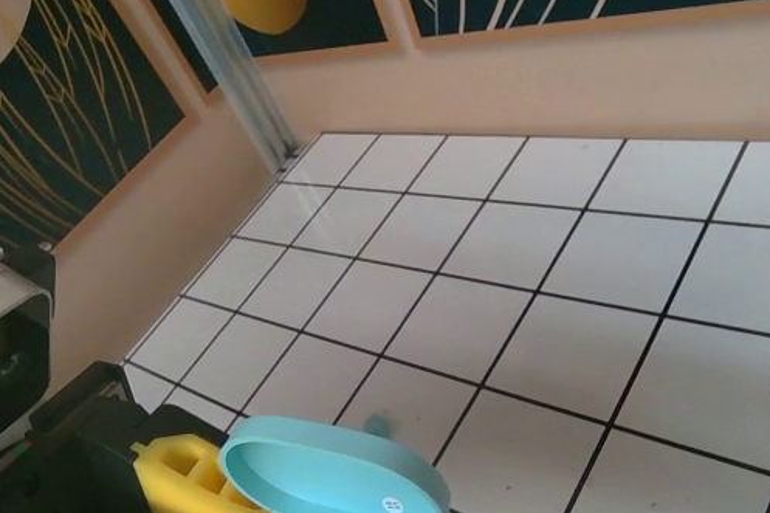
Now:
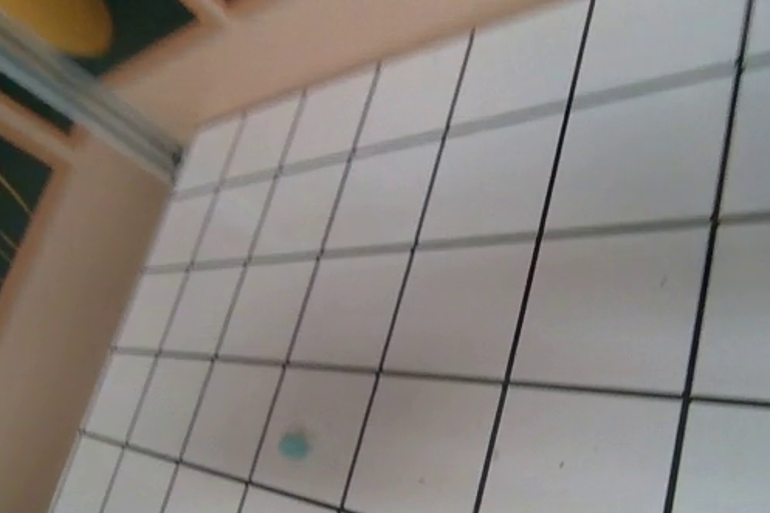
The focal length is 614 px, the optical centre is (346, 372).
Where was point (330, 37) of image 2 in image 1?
[496, 100]
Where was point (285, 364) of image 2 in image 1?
[380, 355]
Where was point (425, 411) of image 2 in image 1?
[523, 430]
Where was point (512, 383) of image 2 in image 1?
[617, 428]
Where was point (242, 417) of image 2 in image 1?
[322, 390]
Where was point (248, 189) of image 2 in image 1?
[365, 200]
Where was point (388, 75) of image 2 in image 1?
[532, 149]
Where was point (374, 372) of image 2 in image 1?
[475, 385]
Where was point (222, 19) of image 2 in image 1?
[407, 46]
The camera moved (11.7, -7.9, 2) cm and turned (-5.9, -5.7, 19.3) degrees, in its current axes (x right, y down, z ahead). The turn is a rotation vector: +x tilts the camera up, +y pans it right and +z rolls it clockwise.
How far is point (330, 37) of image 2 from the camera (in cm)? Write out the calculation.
Same point in image 1: (496, 100)
Lens distortion: small
Corrected for the turn = (496, 100) rotated by (5.9, 5.7, -19.3) degrees = (453, -35)
Parallax in x = 453 - 330 = 123 px
Pixels from centre = 453 - 346 = 107 px
Depth = (focal length * move right - pixels from centre * move ahead) / parallax = (614 * 11.7 - 107 * 2) / 123 = (7183.8 - 214) / 123 = 6969.8 / 123 = 56.7 cm
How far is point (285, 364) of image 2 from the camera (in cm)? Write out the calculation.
Same point in image 1: (380, 355)
Lens distortion: small
Corrected for the turn = (380, 355) rotated by (5.9, 5.7, -19.3) degrees = (423, 271)
Parallax in x = 423 - 285 = 138 px
Pixels from centre = 423 - 346 = 77 px
Depth = (focal length * move right - pixels from centre * move ahead) / parallax = (614 * 11.7 - 77 * 2) / 138 = (7183.8 - 154) / 138 = 7029.8 / 138 = 50.9 cm
